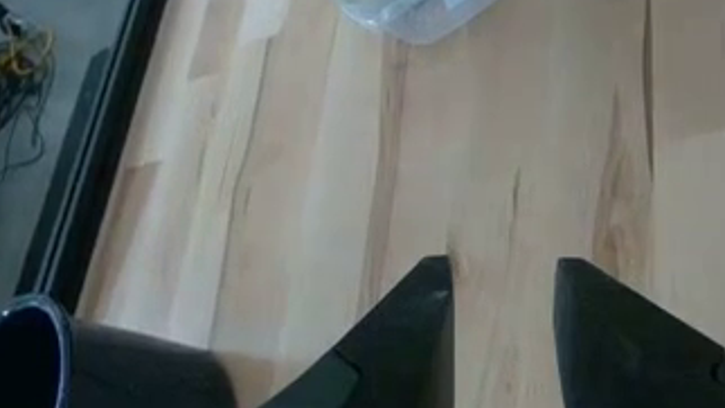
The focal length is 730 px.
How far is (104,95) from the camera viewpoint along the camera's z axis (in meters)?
0.508

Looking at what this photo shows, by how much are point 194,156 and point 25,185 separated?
235.3 cm

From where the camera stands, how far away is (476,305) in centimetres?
28.1

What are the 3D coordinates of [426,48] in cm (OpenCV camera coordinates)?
(3.1, -7.5, 34.7)

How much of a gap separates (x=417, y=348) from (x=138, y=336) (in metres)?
0.286

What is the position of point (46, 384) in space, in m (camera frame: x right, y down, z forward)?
(-0.140, 0.080, 0.347)

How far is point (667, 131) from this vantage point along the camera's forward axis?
0.826 feet

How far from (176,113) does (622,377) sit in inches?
16.83

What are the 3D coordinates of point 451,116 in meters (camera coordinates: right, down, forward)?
(0.040, -0.039, 0.322)

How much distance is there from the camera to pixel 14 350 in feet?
1.105

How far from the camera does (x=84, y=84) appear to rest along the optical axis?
2563mm

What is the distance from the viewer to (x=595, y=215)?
260mm

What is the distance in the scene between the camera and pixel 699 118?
0.805 feet

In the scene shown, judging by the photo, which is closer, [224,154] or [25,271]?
[224,154]

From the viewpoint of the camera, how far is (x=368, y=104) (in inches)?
14.18

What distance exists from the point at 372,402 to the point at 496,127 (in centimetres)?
25.0

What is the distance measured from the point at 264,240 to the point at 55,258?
0.169 metres

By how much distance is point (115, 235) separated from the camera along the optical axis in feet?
1.537

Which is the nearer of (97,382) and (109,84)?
(97,382)

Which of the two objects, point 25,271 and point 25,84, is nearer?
point 25,271

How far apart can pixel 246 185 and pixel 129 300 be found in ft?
0.332

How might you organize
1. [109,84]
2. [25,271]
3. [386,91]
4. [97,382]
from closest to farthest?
1. [97,382]
2. [386,91]
3. [109,84]
4. [25,271]

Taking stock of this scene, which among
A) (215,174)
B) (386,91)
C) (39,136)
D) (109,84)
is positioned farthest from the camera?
(39,136)
